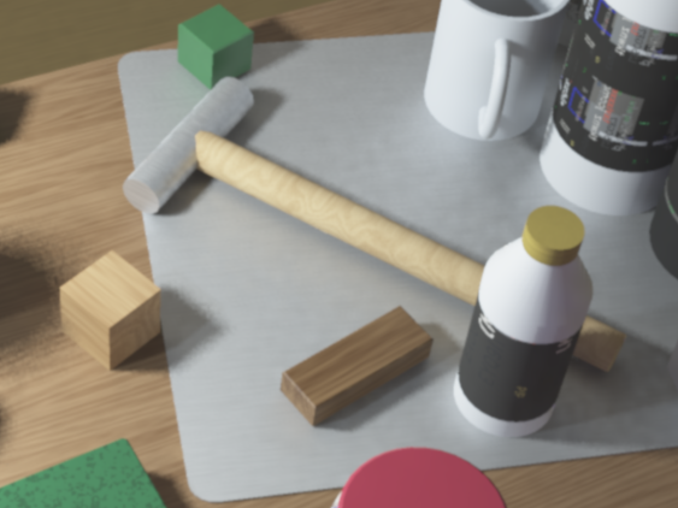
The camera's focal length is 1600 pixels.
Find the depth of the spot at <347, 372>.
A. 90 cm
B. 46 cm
A. 90 cm
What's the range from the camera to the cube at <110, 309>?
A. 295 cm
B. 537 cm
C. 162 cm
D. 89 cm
D. 89 cm
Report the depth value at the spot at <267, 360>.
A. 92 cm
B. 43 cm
A. 92 cm
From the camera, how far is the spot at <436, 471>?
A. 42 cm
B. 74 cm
B. 74 cm
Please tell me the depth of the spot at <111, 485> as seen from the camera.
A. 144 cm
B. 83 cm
B. 83 cm
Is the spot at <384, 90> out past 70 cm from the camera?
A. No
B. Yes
B. Yes
